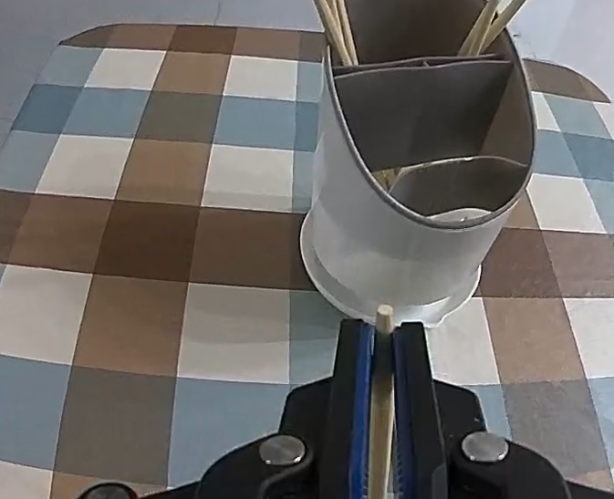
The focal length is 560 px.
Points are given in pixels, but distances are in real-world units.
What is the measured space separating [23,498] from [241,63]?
39.6 centimetres

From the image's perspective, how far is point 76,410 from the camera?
282 millimetres

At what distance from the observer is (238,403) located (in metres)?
0.298

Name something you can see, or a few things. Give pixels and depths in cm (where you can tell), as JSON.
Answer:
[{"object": "white utensil holder", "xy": [417, 166]}, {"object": "checked tablecloth", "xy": [125, 275], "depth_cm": 34.0}]

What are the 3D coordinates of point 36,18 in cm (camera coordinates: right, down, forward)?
(-65.4, -51.9, 113.5)

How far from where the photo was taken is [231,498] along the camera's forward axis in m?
0.068

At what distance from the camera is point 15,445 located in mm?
263

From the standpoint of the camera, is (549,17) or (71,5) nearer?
(71,5)

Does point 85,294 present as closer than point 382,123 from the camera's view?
No

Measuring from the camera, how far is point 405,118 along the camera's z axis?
0.926 ft

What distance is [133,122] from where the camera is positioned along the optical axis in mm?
428

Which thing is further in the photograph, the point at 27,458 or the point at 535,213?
the point at 535,213

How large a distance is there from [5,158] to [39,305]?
0.142m

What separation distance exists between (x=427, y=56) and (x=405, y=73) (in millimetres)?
39

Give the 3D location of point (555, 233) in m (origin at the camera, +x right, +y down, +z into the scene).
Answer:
(0.189, -0.011, 0.402)

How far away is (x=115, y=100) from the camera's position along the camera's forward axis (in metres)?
0.441

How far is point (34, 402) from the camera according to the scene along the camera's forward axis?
28.0cm

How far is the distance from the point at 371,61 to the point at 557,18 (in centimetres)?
149.7
